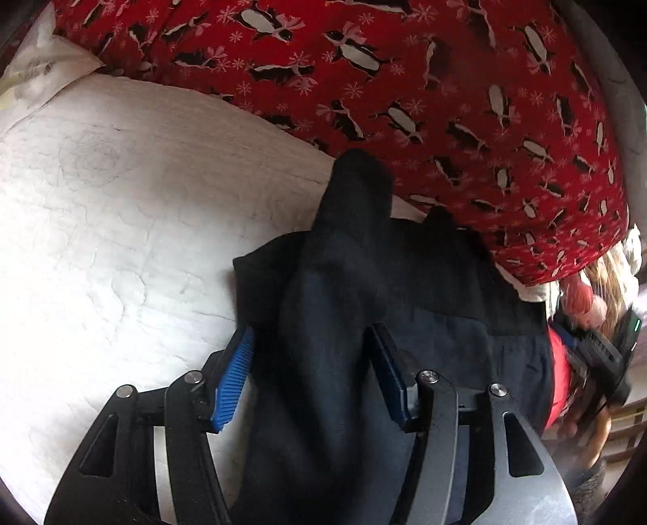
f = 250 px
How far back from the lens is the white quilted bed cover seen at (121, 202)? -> 11.9 centimeters.
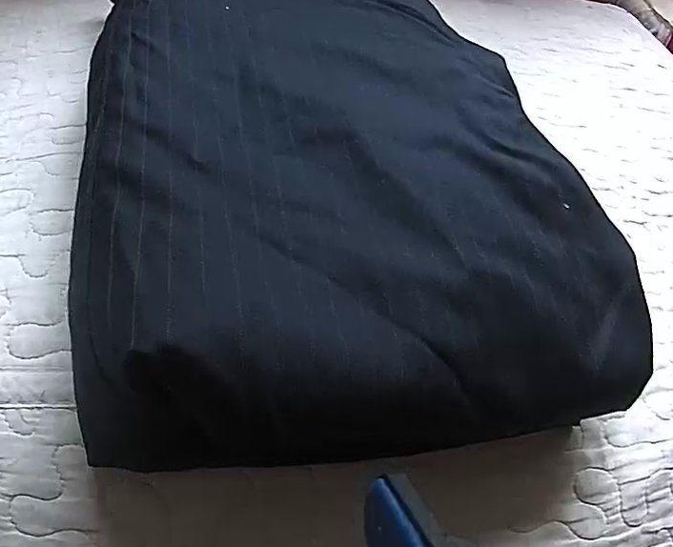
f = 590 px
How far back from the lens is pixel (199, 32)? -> 24.7 centimeters.
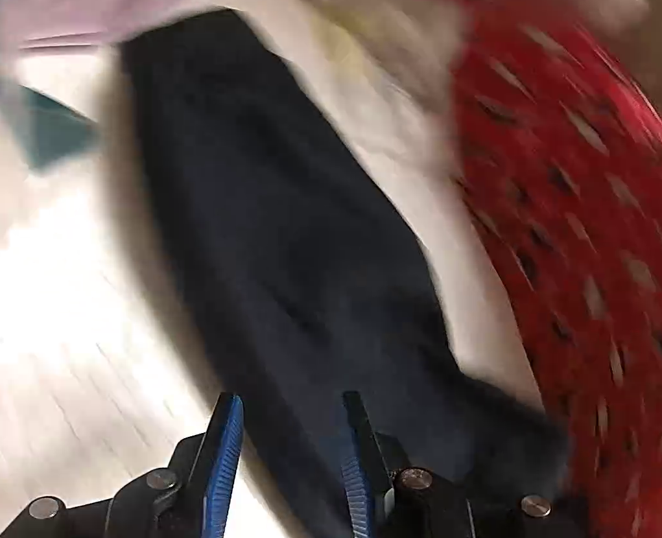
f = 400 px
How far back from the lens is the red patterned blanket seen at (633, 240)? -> 29.2 centimeters.
